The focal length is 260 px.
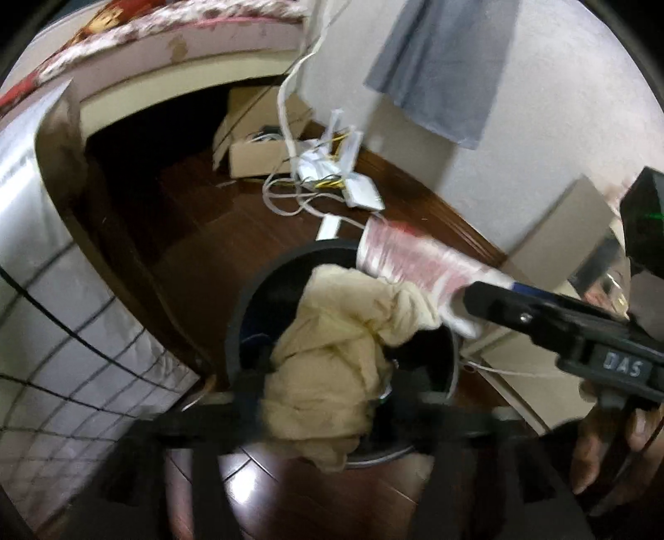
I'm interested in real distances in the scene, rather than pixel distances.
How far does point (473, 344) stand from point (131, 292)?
2.227 ft

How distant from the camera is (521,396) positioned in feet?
1.333

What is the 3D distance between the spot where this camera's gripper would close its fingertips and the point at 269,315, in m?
0.195

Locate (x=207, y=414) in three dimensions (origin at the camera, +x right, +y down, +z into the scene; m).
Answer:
(-0.039, 0.043, 0.070)

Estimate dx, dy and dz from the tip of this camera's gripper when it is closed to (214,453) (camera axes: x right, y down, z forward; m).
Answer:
(-0.030, 0.012, -0.077)

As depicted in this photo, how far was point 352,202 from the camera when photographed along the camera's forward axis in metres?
0.648

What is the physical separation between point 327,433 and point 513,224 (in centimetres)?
76.3

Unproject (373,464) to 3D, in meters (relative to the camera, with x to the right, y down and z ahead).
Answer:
(0.042, 0.154, 0.173)

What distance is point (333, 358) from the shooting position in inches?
4.16

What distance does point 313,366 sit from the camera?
4.05 inches

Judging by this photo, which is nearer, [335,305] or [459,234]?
[335,305]

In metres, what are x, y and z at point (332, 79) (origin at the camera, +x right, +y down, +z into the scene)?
(0.028, -0.690, 0.661)

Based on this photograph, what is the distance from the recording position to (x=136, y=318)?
0.363 ft

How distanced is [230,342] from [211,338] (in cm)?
26.3

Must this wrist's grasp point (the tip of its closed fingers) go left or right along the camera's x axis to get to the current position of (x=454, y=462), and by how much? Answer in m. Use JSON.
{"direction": "right", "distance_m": 0.033}

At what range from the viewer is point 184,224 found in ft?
1.831

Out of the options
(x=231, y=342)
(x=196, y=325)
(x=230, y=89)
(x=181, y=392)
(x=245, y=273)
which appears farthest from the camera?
(x=230, y=89)

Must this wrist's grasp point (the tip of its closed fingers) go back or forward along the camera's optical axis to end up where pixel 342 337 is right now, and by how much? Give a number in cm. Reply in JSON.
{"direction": "back", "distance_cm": 2.1}

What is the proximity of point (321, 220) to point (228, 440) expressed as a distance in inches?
24.49

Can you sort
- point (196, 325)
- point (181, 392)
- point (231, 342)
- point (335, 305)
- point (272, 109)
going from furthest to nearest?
point (272, 109) > point (196, 325) > point (181, 392) > point (231, 342) > point (335, 305)

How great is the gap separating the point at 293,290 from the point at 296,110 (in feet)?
2.043

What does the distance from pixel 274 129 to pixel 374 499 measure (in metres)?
1.055

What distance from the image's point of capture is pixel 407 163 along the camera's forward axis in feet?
2.326

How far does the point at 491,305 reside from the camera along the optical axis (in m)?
0.106

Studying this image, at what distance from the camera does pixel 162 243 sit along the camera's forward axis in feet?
1.695

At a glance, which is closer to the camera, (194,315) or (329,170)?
(194,315)
